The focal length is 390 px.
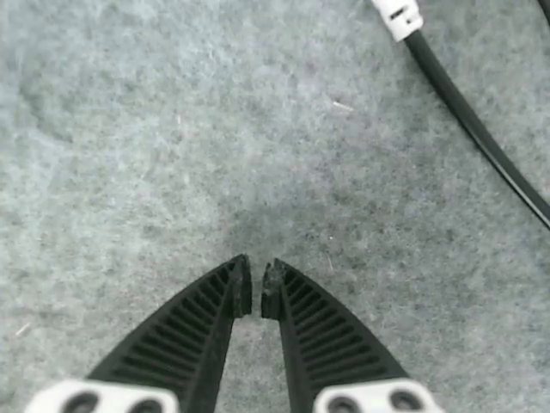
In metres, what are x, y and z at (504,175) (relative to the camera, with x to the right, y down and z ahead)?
(0.077, -0.009, 0.130)

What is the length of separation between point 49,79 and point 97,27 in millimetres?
20

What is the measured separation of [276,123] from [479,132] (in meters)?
0.065

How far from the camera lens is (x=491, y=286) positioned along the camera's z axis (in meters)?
0.136

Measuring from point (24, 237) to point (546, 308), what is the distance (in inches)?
6.98

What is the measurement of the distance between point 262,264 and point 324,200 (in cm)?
2.9

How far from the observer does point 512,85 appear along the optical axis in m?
0.127

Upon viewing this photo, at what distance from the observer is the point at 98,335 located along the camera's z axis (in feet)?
0.411

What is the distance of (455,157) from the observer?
0.129 m

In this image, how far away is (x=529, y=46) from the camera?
126 millimetres

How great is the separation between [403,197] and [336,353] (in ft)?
0.208

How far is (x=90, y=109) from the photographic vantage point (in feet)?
0.378

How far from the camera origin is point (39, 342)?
4.87 inches

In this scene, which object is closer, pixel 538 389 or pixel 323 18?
pixel 323 18

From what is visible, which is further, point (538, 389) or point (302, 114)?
point (538, 389)

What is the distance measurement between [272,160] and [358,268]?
0.046m

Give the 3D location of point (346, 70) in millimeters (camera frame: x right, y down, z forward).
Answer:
(23, -41, 121)

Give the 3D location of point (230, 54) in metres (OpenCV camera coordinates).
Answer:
(-0.012, -0.044, 0.117)

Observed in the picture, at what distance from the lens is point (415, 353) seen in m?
0.137

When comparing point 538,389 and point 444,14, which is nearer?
point 444,14

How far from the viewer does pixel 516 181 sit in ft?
0.427
